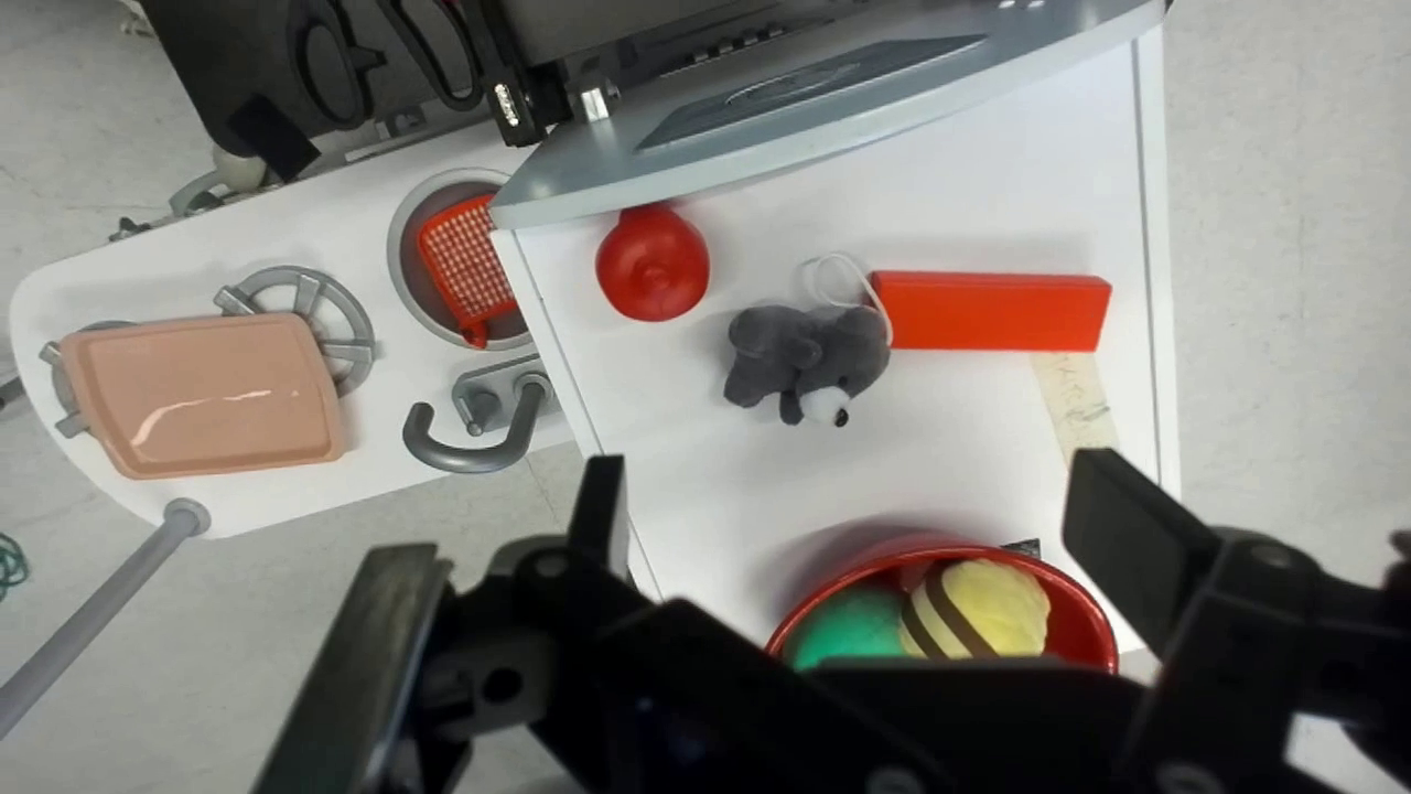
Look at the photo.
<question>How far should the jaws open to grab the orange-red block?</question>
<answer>3.1 cm</answer>
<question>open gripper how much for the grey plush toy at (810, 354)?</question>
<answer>4.0 cm</answer>
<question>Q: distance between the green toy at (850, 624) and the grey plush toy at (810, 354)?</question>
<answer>12.6 cm</answer>
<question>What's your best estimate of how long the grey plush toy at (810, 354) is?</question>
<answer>5.9 cm</answer>
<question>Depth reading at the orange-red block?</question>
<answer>32.0 cm</answer>
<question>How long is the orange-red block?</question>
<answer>8.6 cm</answer>
